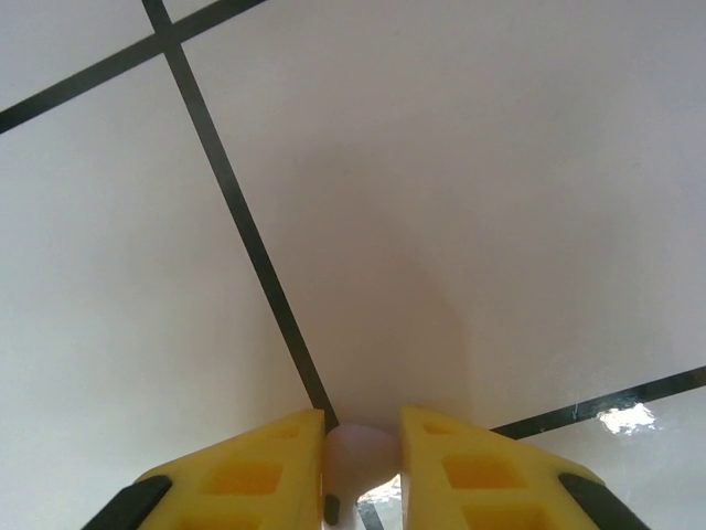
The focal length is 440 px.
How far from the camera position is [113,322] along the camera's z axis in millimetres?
97

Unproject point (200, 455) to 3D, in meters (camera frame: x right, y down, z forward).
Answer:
(-0.025, 0.030, 0.070)

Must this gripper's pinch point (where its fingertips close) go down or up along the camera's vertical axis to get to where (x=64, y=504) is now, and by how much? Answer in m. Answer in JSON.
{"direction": "down", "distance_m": 0.024}

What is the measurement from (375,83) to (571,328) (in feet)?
0.20

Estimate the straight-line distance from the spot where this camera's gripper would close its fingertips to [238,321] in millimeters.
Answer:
35

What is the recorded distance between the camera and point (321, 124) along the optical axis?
85 mm

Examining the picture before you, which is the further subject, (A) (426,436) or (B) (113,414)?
(B) (113,414)

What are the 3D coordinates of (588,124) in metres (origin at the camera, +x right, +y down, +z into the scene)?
(0.043, -0.027, 0.080)

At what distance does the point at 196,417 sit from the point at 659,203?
105mm

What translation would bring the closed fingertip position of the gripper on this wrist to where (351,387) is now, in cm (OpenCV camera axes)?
(-0.2, -0.9, 0.1)

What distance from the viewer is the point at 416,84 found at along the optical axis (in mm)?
82

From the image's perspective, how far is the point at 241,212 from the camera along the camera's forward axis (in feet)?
0.29

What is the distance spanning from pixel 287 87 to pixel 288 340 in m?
0.05

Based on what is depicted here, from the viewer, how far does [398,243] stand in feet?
0.29

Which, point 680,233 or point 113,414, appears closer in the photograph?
point 680,233

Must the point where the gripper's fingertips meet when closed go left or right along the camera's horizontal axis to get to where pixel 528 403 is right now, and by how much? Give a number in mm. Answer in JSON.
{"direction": "right", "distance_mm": 34}

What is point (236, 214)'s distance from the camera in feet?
0.29

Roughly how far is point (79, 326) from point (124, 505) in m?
0.06

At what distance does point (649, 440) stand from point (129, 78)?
129 millimetres

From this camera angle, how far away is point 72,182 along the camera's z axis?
3.66 inches

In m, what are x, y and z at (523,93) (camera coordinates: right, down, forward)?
(0.032, -0.033, 0.080)

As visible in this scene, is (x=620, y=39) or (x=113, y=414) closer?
(x=620, y=39)

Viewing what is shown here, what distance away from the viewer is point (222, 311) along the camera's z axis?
94 mm

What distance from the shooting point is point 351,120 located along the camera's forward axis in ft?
0.28

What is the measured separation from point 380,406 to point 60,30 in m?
0.10
